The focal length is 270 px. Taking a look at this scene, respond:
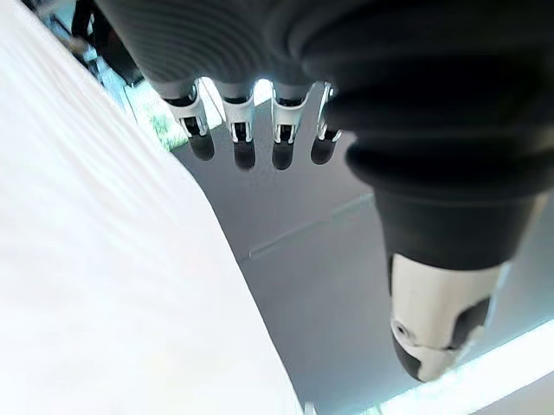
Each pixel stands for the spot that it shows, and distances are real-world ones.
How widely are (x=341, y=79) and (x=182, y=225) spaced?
2.094 ft

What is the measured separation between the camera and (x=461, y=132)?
0.063 meters

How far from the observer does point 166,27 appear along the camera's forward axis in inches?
2.96

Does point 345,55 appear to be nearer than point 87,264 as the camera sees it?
Yes

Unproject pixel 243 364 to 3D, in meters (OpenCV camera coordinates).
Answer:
(-0.079, 0.287, 0.550)

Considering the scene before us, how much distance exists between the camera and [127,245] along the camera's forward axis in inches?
16.24

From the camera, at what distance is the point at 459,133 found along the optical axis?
0.063 meters

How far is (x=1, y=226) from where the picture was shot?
254 mm

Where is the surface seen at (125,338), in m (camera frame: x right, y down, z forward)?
(-0.184, 0.135, 0.317)

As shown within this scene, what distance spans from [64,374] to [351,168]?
30.2 cm

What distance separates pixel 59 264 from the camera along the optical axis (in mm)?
290

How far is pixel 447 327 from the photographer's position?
0.120 m

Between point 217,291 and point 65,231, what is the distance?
1.153 feet

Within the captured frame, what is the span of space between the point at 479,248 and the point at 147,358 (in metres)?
0.372

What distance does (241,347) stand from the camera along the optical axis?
22.80 inches

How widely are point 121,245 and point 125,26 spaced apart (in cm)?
38.7

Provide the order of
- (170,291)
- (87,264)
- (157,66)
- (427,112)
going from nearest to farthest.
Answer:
1. (427,112)
2. (157,66)
3. (87,264)
4. (170,291)

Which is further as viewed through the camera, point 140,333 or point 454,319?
point 140,333

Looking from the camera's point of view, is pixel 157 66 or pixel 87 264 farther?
pixel 87 264

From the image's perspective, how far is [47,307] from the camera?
0.254 m

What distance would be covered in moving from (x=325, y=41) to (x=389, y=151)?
1.27 inches

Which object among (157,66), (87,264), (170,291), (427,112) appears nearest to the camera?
(427,112)

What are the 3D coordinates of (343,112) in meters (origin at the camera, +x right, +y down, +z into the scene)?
(0.017, -0.030, 0.074)
